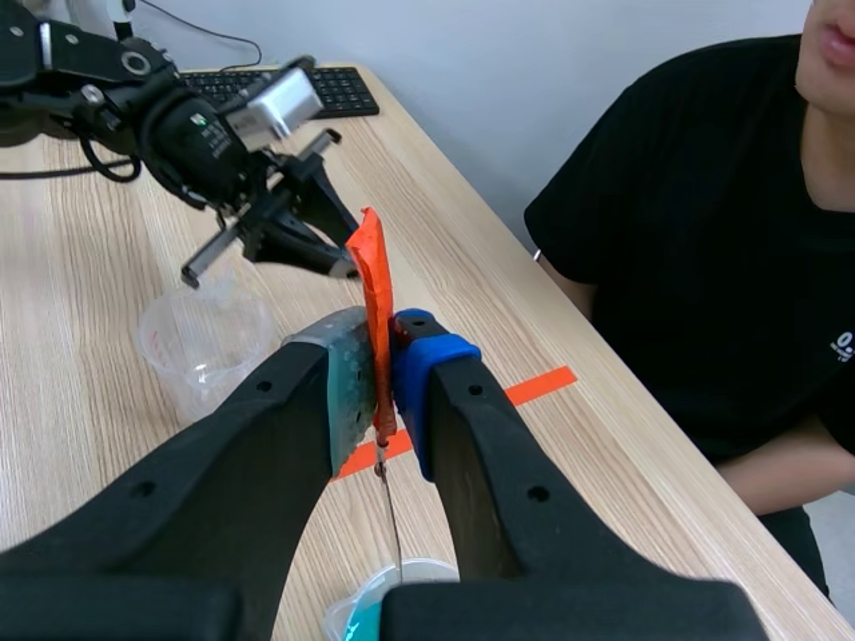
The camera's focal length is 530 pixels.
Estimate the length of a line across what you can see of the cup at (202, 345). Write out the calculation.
Physical span ≈ 9.0 cm
Edge pixels: (156, 371), (268, 309)
Span in pixels = sqrt((268 - 156)^2 + (371 - 309)^2) = 128 px
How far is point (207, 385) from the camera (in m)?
0.363
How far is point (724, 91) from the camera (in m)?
0.476
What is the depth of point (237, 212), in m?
0.350
